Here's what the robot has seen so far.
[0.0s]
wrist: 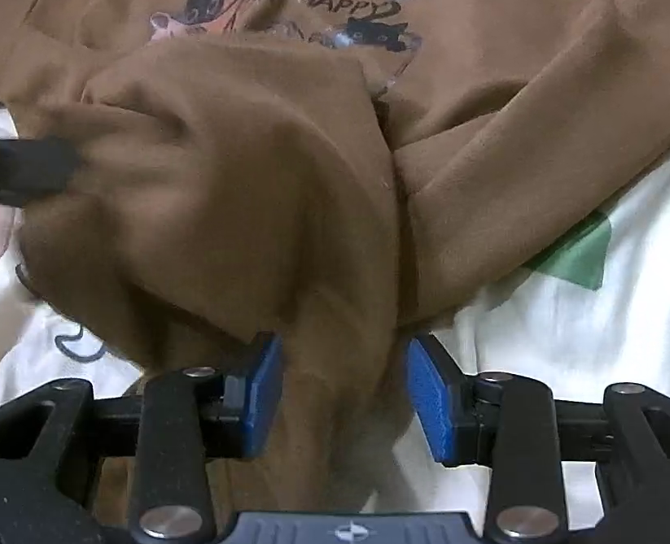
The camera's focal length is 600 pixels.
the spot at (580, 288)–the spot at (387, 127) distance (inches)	5
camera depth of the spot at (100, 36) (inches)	16
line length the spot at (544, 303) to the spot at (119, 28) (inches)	14
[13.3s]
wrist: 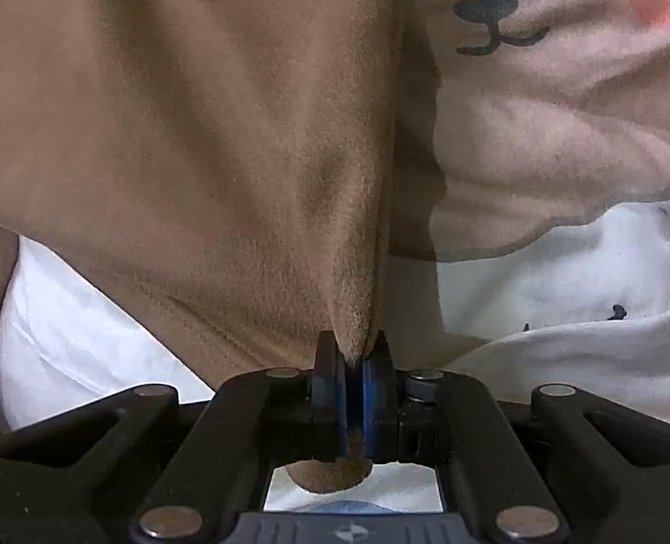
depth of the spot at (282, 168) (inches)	6
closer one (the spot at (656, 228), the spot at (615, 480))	spot at (615, 480)
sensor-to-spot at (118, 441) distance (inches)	3
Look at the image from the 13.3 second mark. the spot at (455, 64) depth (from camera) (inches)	7
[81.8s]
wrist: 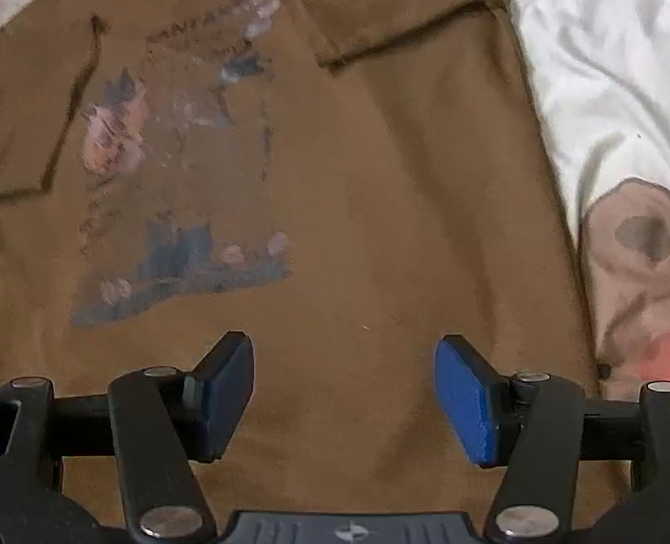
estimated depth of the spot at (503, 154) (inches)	14
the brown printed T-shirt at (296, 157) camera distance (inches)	17
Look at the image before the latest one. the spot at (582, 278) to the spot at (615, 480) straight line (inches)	5
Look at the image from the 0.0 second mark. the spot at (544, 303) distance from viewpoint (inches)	10
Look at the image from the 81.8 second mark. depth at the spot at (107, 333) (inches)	19
